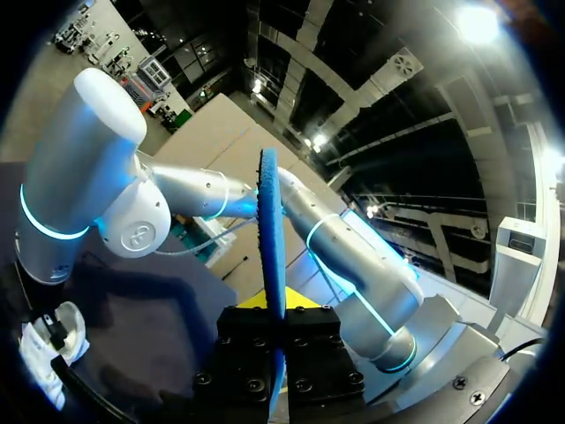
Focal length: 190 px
Q1. Estimate the distance between the camera and the surface at column 258, row 290. Report lengths in m. Reply in plain English.
A1. It's roughly 2.08 m from the lens.

Q2. Compute the norm of the vector from the surface at column 301, row 108 to the surface at column 258, row 290. Report lengths in m. Reply in plain English.
A2. It comes to 7.38 m.

Q3. What depth would a depth sensor at the camera report for the surface at column 165, row 291 (m)? Reply in plain English.
A3. It's about 0.52 m away.

